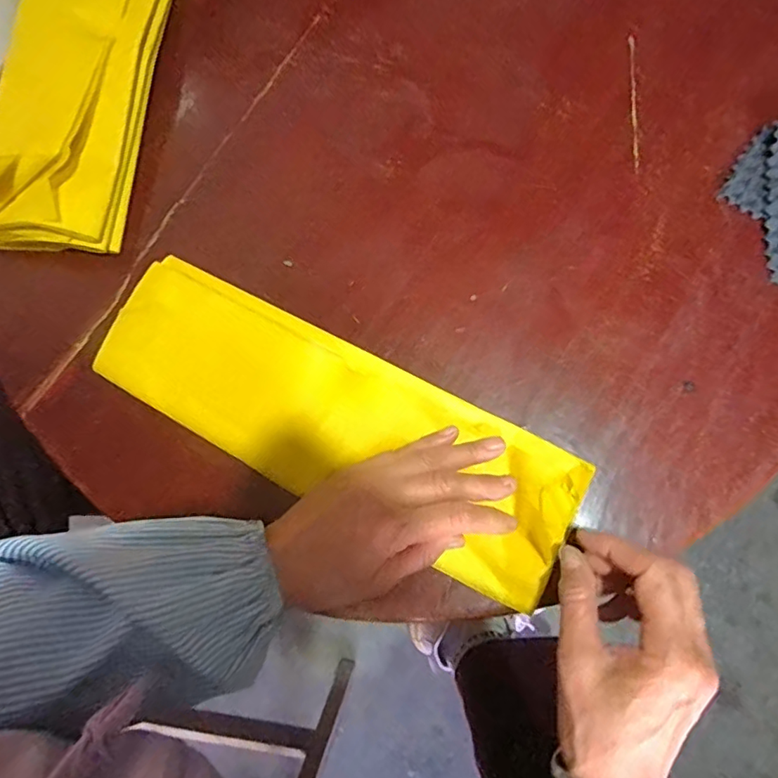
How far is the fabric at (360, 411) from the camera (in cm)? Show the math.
Edges: (117, 317), (565, 542)
Real size ≈ 34.8 cm
Size in pixels = √((565 - 117)² + (542 - 317)²) = 501 px
Focal length ≈ 530 px
Depth = focal length · real size / size in pixels = 530 · 34.8 / 501 = 36.8 cm
